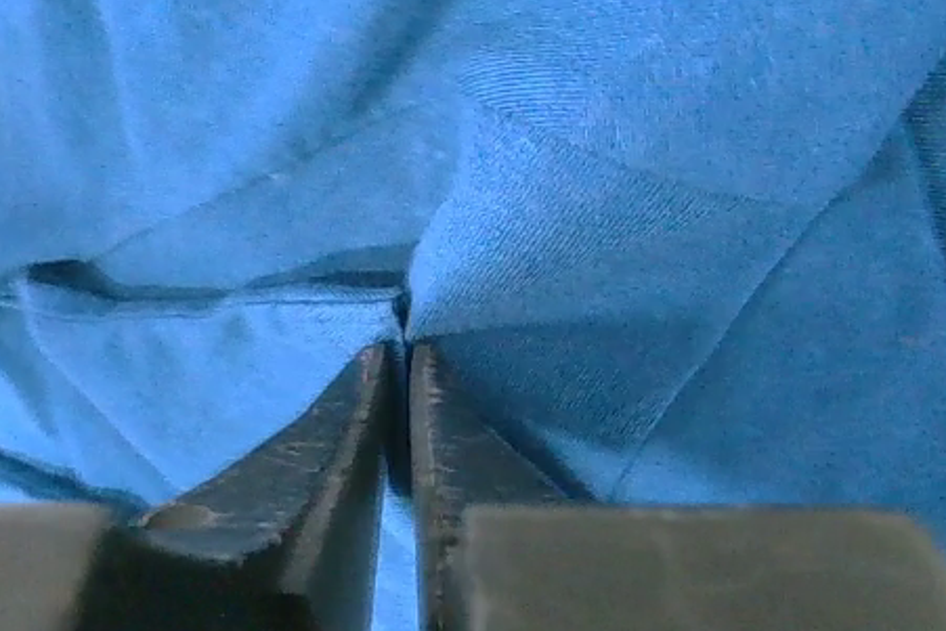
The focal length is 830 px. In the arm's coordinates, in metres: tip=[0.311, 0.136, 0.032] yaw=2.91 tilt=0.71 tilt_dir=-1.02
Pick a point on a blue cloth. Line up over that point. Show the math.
Blue cloth: pixel (670, 74)
Spot straight below the gripper: (398, 366)
Offset right in the image ≈ 0.042 m
Offset up in the image ≈ 0.055 m
Image right, in the arm's axes = (cos(yaw), sin(yaw)) = (cos(2.91), sin(2.91)) = (-0.973, 0.230)
Image up, in the arm's axes = (-sin(yaw), cos(yaw)) = (-0.230, -0.973)
Move = offset right · image right + offset up · image up = 0.042 · (-0.973, 0.230) + 0.055 · (-0.230, -0.973) = (-0.054, -0.044) m
Target = tip + move = (0.311, 0.136) + (-0.054, -0.044) = (0.257, 0.092) m
Distance to move = √((-0.054)² + (-0.044)²) = 0.070 m
Already lined up (within 0.02 m)? 0.070 ≥ 0.02, so no
